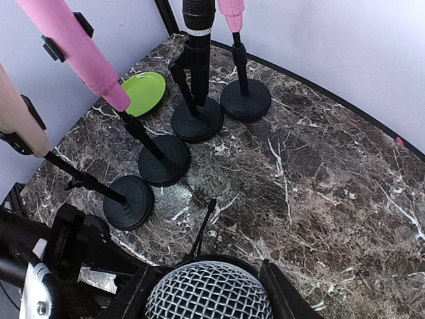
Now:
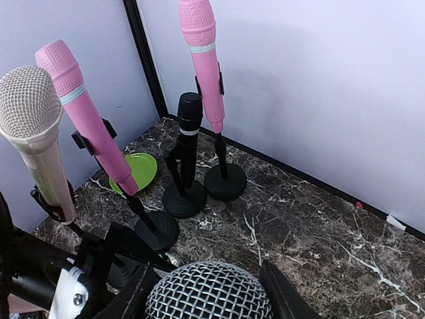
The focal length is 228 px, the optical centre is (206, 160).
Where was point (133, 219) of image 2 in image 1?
[138, 147]
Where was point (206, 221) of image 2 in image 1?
[223, 146]
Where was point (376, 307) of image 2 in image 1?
[411, 266]
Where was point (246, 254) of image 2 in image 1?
[270, 187]
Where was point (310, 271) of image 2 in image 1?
[344, 214]
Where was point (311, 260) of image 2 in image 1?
[346, 200]
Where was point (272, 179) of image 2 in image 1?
[301, 99]
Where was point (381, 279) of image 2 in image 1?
[419, 234]
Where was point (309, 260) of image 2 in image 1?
[343, 201]
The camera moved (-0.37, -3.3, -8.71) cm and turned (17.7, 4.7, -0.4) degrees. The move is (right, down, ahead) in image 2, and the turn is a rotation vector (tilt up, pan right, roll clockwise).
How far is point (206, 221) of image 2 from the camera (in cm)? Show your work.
In image 1: (223, 146)
Lens distortion: small
With the camera's turn undone = (223, 146) rotated by (-17.7, -4.7, 0.4) degrees = (204, 218)
Disparity in y = 218 − 221 = -3 px, too small to triangulate
Depth by eye ≈ 51.5 cm
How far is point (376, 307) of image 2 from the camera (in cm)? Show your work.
In image 1: (411, 266)
Lens distortion: too large to triangulate
Depth by eye ≈ 30.4 cm
